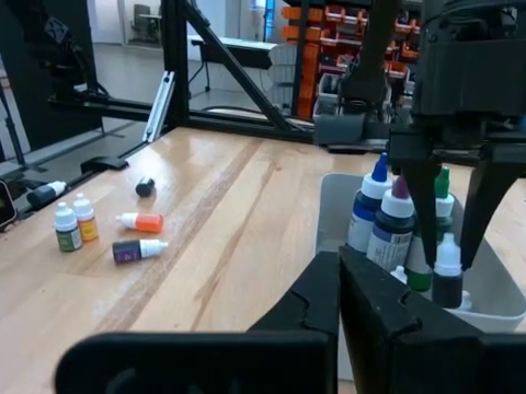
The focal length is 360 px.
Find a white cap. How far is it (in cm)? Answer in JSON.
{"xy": [66, 220], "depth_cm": 32.8}
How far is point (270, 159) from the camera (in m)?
0.617
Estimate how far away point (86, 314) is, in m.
0.276
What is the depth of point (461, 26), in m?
0.205
